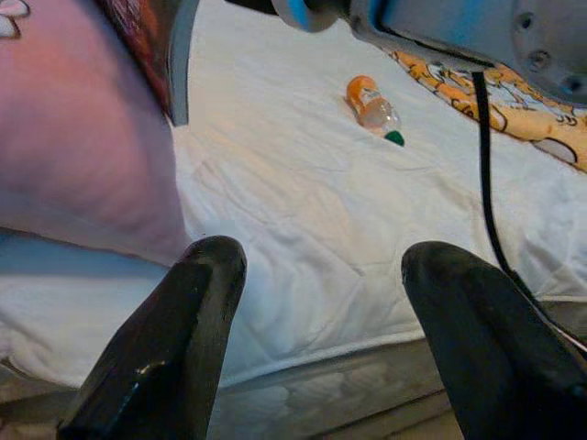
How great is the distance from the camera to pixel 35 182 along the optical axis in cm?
20.0

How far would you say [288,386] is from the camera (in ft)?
1.223

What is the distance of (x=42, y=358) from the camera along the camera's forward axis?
23.2 cm

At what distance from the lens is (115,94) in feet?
0.797

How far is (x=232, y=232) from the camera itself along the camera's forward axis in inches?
14.13

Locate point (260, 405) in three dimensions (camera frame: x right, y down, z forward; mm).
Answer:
(-38, 182, 371)

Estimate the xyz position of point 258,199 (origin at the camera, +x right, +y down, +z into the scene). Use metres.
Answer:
(-0.043, -0.024, 0.403)

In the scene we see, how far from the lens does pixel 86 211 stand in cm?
22.3

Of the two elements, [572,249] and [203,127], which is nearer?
[203,127]

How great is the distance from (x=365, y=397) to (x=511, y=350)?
0.477m

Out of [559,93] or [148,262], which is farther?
[148,262]

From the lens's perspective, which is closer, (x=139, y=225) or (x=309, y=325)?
(x=139, y=225)

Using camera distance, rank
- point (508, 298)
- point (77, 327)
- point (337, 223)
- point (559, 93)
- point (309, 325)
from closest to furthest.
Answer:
point (508, 298)
point (559, 93)
point (77, 327)
point (309, 325)
point (337, 223)

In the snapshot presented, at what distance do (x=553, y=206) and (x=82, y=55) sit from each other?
0.725m

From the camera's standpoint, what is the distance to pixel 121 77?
0.841ft

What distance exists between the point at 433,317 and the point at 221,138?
0.413 meters

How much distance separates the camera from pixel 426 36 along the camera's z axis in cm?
14.1

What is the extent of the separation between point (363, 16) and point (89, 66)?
178mm

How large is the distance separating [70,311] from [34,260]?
0.149ft

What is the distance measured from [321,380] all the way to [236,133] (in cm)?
31.1

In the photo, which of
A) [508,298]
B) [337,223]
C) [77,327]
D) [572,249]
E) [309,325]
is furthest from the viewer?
[572,249]

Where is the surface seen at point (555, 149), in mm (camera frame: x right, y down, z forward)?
(560, -157, 822)

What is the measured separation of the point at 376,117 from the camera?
0.641 metres
